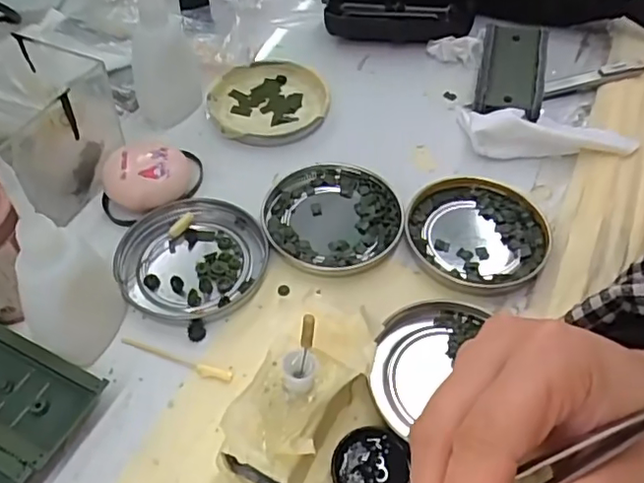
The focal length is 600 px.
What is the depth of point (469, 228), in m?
0.337
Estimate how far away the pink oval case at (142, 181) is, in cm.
35.2
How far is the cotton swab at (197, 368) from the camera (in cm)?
29.0
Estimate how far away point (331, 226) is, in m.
0.341
